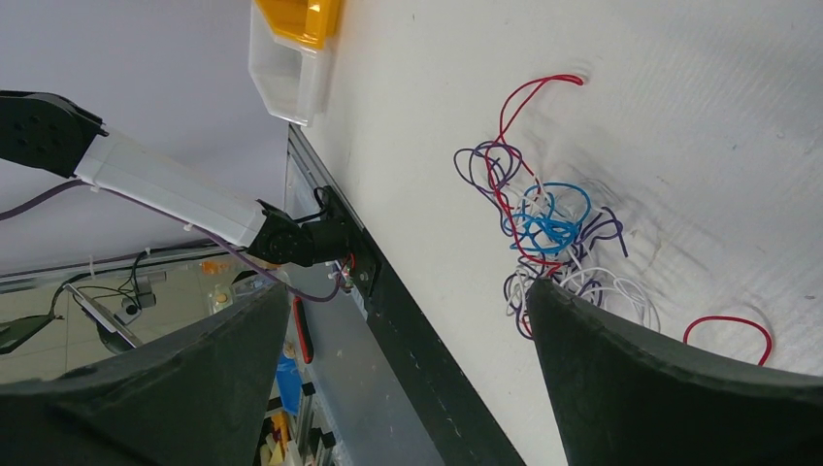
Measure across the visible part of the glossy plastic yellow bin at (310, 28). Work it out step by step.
True size ≈ 9.1 cm
Edge pixels: (269, 24), (336, 24)
Size in pixels = 336 - 269 = 67 px
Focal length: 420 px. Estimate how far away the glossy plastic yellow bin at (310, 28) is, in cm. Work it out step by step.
Distance = focal length · true size / size in pixels = 420 · 9.1 / 67 = 57.0 cm
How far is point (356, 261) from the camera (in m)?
0.612
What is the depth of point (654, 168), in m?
0.242
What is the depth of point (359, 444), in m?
0.730
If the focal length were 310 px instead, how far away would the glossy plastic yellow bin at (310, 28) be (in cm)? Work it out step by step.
Distance = focal length · true size / size in pixels = 310 · 9.1 / 67 = 42.1 cm
